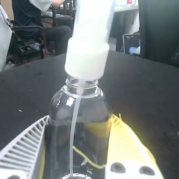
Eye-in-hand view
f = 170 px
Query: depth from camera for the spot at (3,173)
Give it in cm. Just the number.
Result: 6.9
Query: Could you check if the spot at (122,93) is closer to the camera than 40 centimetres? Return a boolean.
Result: True
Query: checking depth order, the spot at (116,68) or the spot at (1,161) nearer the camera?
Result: spot at (1,161)
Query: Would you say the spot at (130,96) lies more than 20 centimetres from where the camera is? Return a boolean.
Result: True
